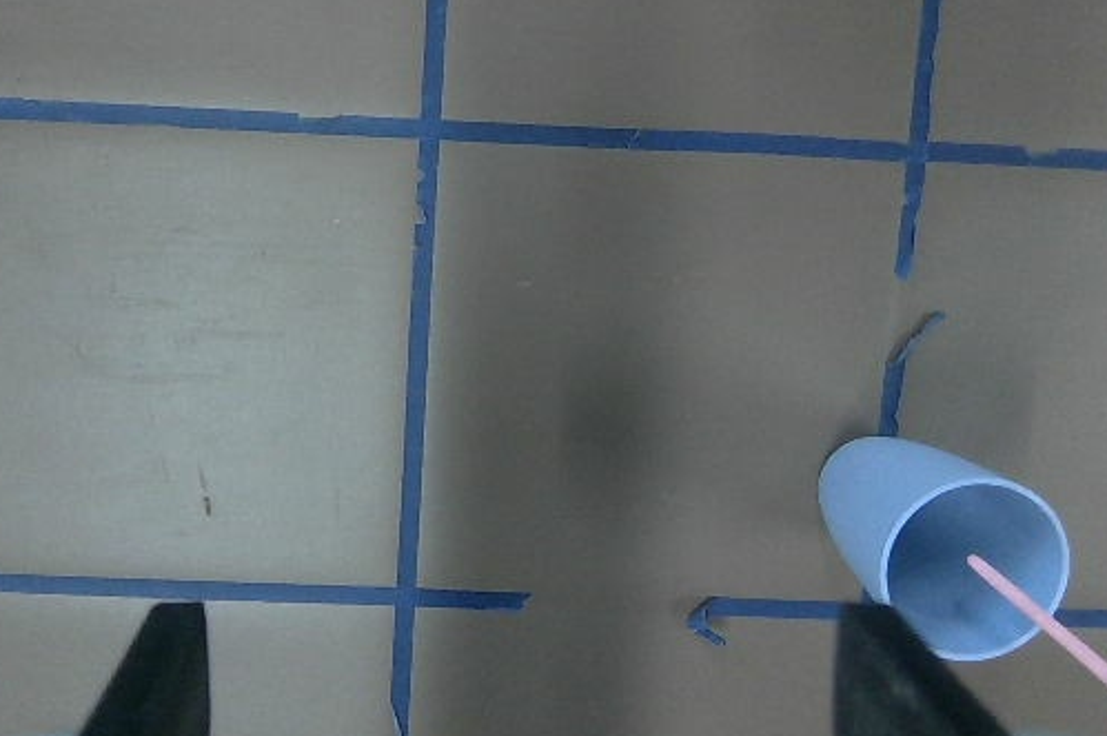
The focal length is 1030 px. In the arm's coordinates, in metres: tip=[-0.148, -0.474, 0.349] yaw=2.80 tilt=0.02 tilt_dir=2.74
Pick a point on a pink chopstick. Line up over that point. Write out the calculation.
Pink chopstick: at (1085, 655)
Spot straight below the gripper: (445, 298)
Gap right in the image ≈ 0.228 m
Gap up in the image ≈ -0.112 m
Image right, in the arm's axes = (cos(yaw), sin(yaw)) = (cos(2.80), sin(2.80)) = (-0.942, 0.335)
Image up, in the arm's axes = (-sin(yaw), cos(yaw)) = (-0.335, -0.942)
Move = gap right * image right + gap up * image up = 0.228 * (-0.942, 0.335) + (-0.112) * (-0.335, -0.942) = (-0.177, 0.182) m
Goal = tip + move = (-0.148, -0.474) + (-0.177, 0.182) = (-0.325, -0.292) m
Length of the move = sqrt((-0.177)^2 + 0.182^2) = 0.254 m
Already lined up (within 0.02 m)? 0.254 >= 0.02, so no
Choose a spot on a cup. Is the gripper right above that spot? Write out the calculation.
Cup: at (908, 508)
Spot straight below the gripper: (445, 298)
Gap right in the image ≈ 0.187 m
Gap up in the image ≈ -0.077 m
Image right, in the arm's axes = (cos(yaw), sin(yaw)) = (cos(2.80), sin(2.80)) = (-0.942, 0.335)
Image up, in the arm's axes = (-sin(yaw), cos(yaw)) = (-0.335, -0.942)
Move = gap right * image right + gap up * image up = 0.187 * (-0.942, 0.335) + (-0.077) * (-0.335, -0.942) = (-0.150, 0.135) m
Goal = tip + move = (-0.148, -0.474) + (-0.150, 0.135) = (-0.298, -0.339) m
Length of the move = sqrt((-0.150)^2 + 0.135^2) = 0.202 m
Lined up (within 0.02 m)? 0.202 >= 0.02, so no
